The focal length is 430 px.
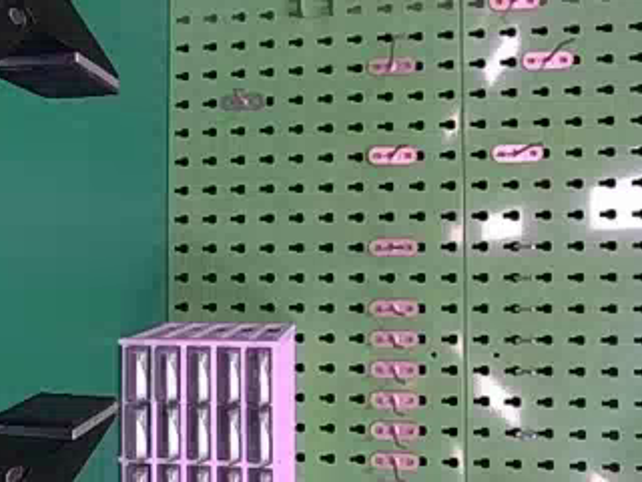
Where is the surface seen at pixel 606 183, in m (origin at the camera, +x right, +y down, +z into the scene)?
(0.466, -0.093, 0.702)

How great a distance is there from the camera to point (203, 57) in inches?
29.41

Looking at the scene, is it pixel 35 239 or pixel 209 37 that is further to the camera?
pixel 209 37

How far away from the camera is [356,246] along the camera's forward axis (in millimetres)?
738

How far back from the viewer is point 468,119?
707 mm

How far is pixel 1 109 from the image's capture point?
15.60 inches

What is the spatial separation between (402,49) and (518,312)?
0.471 meters

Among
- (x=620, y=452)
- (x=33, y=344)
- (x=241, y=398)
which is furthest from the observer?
(x=620, y=452)

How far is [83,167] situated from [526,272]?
65.5 cm

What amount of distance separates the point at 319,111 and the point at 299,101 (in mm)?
50

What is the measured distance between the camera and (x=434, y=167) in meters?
0.710

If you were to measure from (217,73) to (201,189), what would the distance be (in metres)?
0.202

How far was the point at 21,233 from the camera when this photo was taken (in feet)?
1.380

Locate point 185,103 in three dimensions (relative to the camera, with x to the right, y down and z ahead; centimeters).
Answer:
(-24.0, -24.4, 76.8)

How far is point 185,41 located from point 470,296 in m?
0.649

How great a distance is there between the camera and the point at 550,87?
2.286 feet

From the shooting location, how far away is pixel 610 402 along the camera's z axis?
69.0cm

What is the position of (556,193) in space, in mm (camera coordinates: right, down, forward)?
(378, -76, 692)

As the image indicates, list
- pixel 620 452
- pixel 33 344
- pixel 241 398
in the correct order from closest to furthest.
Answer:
pixel 33 344 < pixel 241 398 < pixel 620 452

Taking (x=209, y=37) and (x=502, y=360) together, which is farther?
(x=209, y=37)

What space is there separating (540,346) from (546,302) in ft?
0.233

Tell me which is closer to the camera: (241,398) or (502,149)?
(241,398)

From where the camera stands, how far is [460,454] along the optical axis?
0.694 m
